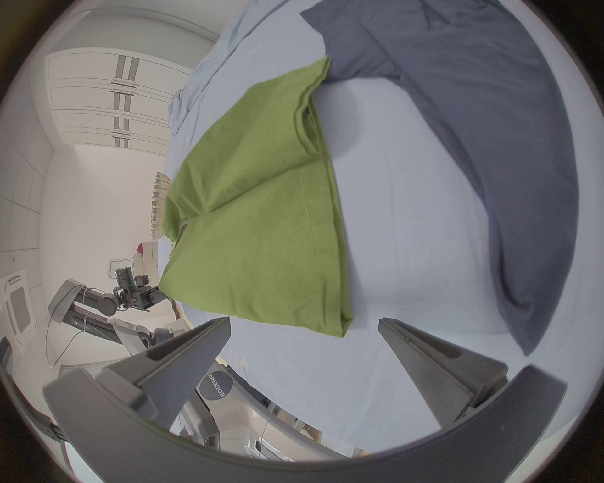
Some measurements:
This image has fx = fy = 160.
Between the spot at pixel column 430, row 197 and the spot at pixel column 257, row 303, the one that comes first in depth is the spot at pixel column 430, row 197.
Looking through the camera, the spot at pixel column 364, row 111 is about 98 mm away.
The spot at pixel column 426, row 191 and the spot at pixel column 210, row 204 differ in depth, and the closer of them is the spot at pixel column 426, row 191.
